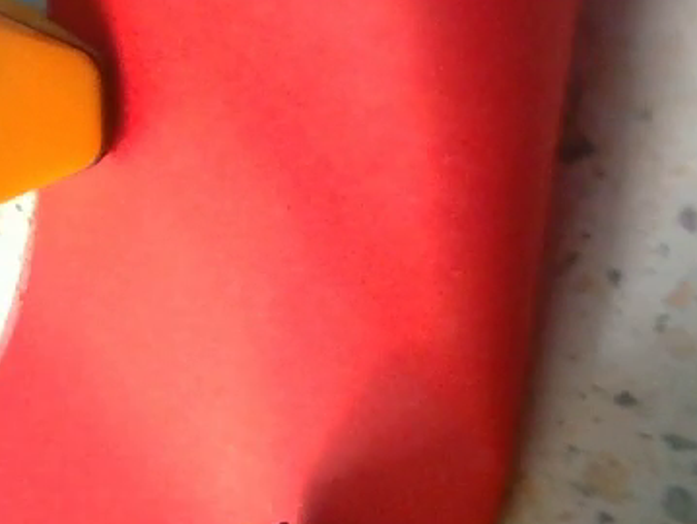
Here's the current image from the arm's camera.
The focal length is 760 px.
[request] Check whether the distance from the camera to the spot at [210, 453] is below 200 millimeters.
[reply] Yes
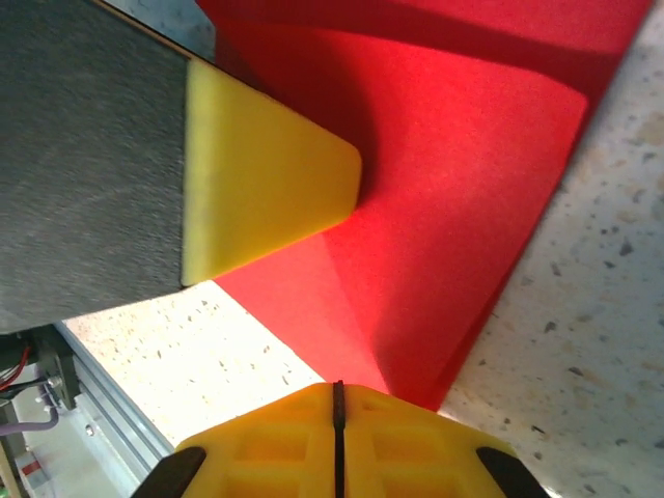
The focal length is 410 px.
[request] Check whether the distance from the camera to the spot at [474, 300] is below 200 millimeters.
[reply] Yes
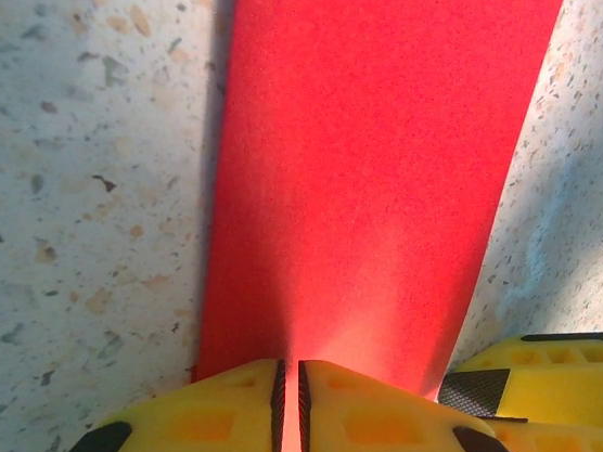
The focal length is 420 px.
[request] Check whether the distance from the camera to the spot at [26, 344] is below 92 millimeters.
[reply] Yes
